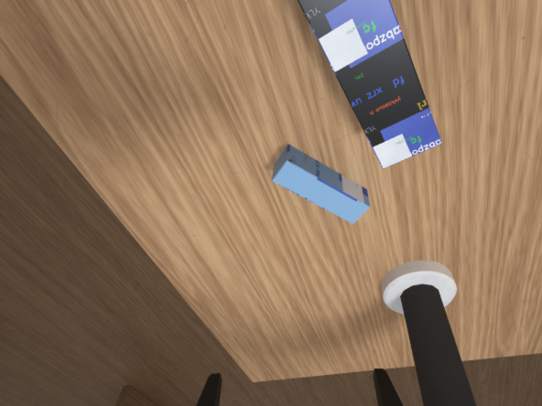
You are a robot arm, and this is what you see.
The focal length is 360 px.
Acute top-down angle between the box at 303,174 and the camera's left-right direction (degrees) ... 30
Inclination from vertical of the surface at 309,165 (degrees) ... 0
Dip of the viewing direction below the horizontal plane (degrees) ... 51
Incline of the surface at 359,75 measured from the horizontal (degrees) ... 0
